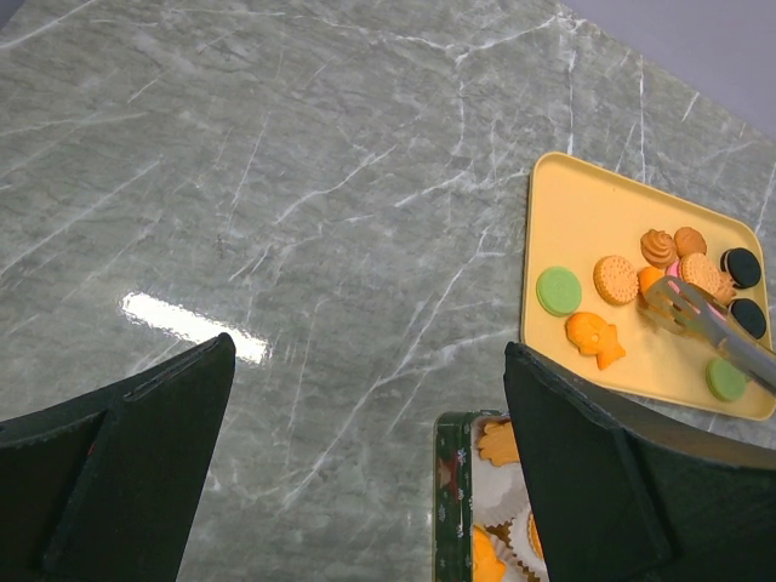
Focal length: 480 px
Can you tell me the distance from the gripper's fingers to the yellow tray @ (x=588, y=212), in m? Approximately 0.399 meters.
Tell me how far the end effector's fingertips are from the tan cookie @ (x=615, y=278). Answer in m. Something like 0.376 meters.
